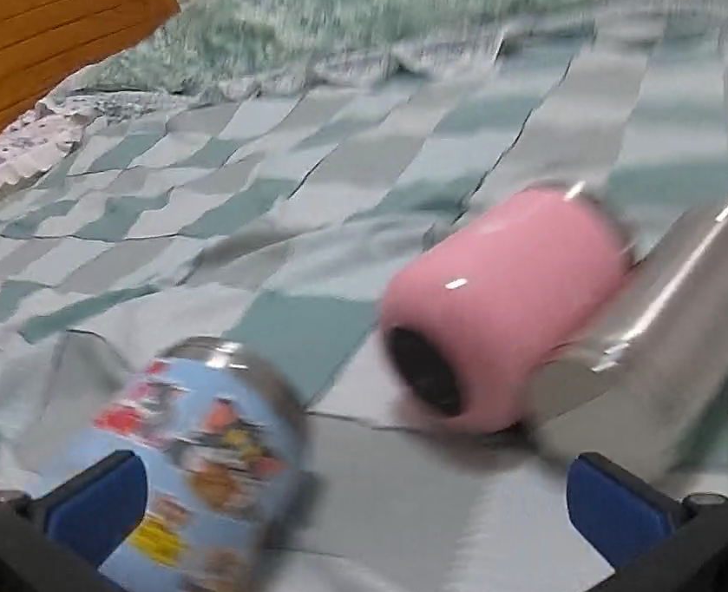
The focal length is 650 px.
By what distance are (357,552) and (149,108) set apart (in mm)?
1141

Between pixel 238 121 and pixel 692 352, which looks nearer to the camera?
pixel 692 352

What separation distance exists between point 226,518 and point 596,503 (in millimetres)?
135

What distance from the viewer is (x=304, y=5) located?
1.175 metres

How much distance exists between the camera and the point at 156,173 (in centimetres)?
83.2

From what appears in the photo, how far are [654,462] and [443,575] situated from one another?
0.086 meters

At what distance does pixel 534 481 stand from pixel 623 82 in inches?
22.14

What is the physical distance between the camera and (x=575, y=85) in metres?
0.678

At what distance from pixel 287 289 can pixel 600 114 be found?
0.367 meters

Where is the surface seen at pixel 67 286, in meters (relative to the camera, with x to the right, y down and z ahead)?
(-0.285, -0.010, 0.575)

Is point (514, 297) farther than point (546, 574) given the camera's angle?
Yes

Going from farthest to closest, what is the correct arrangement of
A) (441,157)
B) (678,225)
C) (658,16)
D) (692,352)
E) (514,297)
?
1. (658,16)
2. (441,157)
3. (678,225)
4. (514,297)
5. (692,352)

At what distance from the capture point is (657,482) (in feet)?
0.730

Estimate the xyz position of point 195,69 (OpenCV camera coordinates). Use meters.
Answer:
(-0.341, -0.460, 1.223)

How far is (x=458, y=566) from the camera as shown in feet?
0.715

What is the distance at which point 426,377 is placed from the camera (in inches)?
10.53

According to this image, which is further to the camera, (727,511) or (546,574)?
(546,574)

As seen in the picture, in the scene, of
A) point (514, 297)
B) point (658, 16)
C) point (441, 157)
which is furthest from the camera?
point (658, 16)

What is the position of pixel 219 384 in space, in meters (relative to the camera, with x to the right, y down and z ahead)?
(-0.053, 0.032, 0.231)

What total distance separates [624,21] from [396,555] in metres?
0.819

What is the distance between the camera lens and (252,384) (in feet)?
0.776

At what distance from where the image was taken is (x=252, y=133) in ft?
2.897

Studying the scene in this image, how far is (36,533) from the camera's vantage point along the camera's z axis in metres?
0.079
